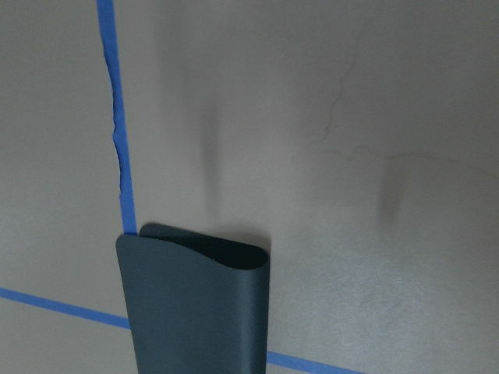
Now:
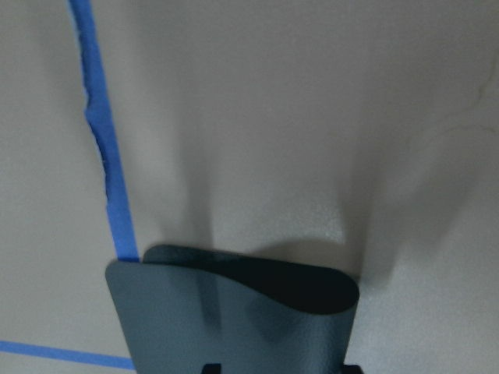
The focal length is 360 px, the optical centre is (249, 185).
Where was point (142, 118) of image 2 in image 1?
[143, 139]
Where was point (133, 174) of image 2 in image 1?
[136, 174]
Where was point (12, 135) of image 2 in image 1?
[70, 147]
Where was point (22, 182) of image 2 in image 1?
[72, 177]
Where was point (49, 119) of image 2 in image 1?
[92, 138]
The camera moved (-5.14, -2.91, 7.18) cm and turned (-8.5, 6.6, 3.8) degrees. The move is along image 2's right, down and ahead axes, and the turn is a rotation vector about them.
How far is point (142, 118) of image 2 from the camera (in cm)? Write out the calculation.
In image 1: (143, 139)
Lens distortion: small
Without the rotation = (143, 139) rotated by (8.5, -6.6, -3.8) degrees = (87, 89)
Disparity in x = 87 - 142 = -55 px
Pixels from centre = 87 - 249 = -162 px
Depth = (focal length · move right - pixels from centre · move ahead) / disparity = (360 · (-5.14) - (-162) · 7.18) / (-55) = (-1850.4 - (-1163.16)) / (-55) = -687.24 / (-55) = 12.5 cm
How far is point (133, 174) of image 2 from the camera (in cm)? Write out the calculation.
In image 1: (136, 174)
Lens distortion: small
Without the rotation = (136, 174) rotated by (8.5, -6.6, -3.8) degrees = (84, 128)
Disparity in x = 84 - 133 = -49 px
Pixels from centre = 84 - 249 = -165 px
Depth = (focal length · move right - pixels from centre · move ahead) / disparity = (360 · (-5.14) - (-165) · 7.18) / (-49) = (-1850.4 - (-1184.7)) / (-49) = -665.7 / (-49) = 13.6 cm
